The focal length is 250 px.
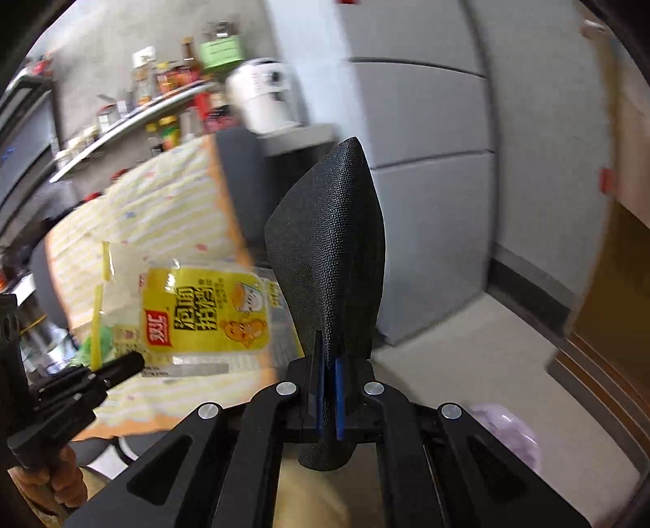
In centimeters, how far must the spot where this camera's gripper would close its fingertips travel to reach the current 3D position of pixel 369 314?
2.9

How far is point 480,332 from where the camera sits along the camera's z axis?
80.4 centimetres

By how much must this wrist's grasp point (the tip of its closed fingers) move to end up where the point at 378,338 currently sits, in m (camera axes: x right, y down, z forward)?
(0.189, 0.194, 0.786)

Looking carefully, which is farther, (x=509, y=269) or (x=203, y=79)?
(x=509, y=269)

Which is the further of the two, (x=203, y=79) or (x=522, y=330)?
(x=522, y=330)

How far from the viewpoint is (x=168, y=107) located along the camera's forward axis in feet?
2.06

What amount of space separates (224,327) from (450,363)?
0.78 m

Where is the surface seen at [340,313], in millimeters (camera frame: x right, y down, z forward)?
(6, 17, 113)

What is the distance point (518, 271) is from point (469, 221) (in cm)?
36.1

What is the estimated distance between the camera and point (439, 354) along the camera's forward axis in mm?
786

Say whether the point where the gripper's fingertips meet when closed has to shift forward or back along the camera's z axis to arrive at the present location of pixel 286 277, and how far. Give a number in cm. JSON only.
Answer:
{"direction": "forward", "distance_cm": 2.0}

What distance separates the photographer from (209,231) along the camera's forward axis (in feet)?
1.58

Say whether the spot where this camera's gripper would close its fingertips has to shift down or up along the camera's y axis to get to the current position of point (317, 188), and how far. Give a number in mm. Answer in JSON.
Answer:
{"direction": "up", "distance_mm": 83}

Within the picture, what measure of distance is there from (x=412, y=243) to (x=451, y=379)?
1.502ft

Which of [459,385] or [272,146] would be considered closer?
[272,146]

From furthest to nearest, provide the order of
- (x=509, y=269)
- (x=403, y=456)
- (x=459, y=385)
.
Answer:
(x=509, y=269)
(x=459, y=385)
(x=403, y=456)

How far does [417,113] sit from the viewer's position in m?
0.49

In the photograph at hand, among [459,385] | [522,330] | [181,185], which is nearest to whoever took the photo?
[181,185]

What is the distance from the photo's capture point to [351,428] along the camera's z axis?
6.7cm

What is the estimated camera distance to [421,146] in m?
0.54

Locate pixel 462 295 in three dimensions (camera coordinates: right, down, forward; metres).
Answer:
(0.536, 0.073, 0.894)

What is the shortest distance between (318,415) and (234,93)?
37.28 inches

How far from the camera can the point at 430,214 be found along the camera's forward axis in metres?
0.65

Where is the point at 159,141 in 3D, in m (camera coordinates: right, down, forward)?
(-0.650, -0.526, 0.699)

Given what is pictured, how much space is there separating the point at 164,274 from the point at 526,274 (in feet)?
3.62

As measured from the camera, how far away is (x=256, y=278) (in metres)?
0.26

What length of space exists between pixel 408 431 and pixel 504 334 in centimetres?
97.0
